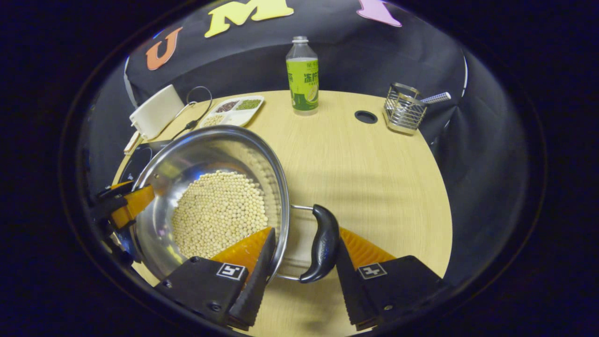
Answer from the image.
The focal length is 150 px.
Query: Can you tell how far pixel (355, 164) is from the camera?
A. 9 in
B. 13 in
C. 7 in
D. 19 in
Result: A.
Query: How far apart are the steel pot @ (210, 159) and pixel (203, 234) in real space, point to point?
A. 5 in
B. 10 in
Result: A.
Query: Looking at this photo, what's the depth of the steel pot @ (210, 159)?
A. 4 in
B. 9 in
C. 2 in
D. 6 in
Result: B.
